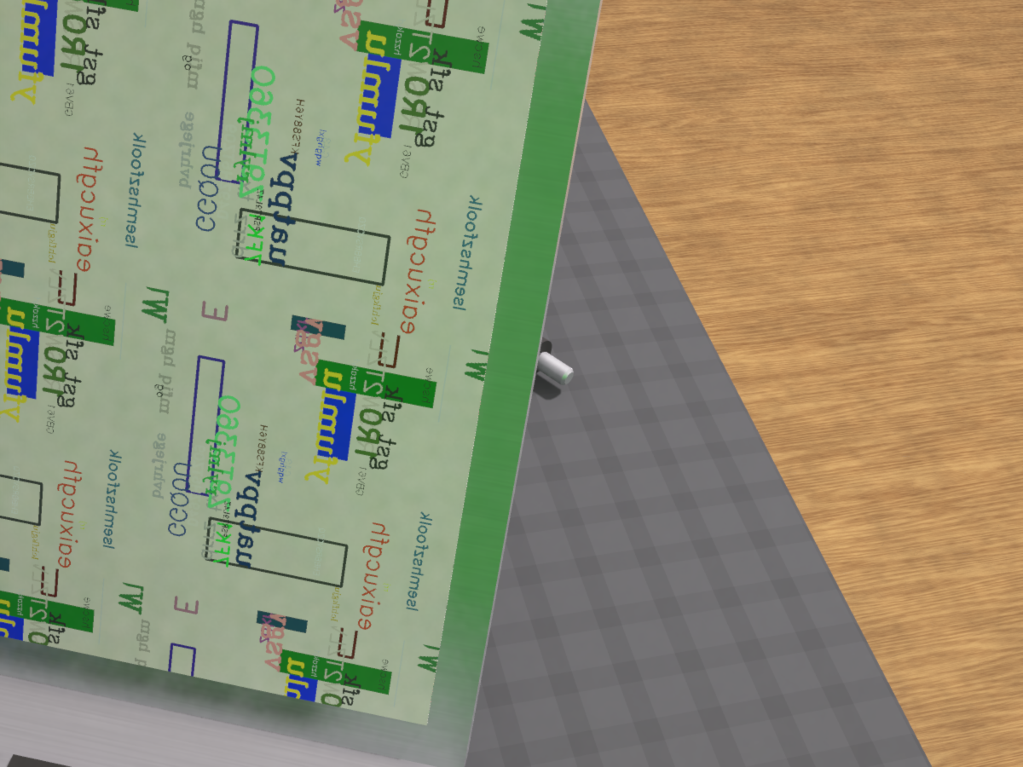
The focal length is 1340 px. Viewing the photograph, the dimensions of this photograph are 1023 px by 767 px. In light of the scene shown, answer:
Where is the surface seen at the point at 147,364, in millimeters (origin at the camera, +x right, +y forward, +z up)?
(-70, 259, 4)

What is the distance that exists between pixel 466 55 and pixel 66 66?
7.4 centimetres

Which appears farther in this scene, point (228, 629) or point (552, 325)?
point (552, 325)

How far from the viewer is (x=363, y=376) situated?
0.835ft

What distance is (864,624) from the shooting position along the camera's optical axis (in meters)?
1.456

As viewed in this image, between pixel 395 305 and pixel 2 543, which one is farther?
pixel 2 543

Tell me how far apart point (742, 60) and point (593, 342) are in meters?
1.990

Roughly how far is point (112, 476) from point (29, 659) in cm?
4.8

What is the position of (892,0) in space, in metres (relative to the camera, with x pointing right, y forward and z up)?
(0.705, 2.475, 0.710)

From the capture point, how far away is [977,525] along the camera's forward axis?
1.573 meters

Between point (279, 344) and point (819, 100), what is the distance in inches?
81.90

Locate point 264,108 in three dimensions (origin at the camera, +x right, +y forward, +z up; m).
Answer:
(-0.045, 0.241, 0.050)

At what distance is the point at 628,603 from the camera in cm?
32.8

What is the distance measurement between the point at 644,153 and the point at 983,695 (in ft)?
3.223

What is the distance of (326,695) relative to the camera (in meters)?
0.276

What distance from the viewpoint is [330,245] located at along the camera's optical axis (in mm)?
247

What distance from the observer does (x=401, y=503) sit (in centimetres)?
26.1

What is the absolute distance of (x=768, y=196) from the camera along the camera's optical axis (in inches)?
78.78

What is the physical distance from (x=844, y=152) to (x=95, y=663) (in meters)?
1.967

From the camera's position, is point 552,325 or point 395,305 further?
point 552,325

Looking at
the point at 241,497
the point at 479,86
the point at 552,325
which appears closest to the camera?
the point at 479,86

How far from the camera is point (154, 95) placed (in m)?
0.243

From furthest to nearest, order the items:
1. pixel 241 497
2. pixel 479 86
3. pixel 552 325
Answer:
pixel 552 325 → pixel 241 497 → pixel 479 86
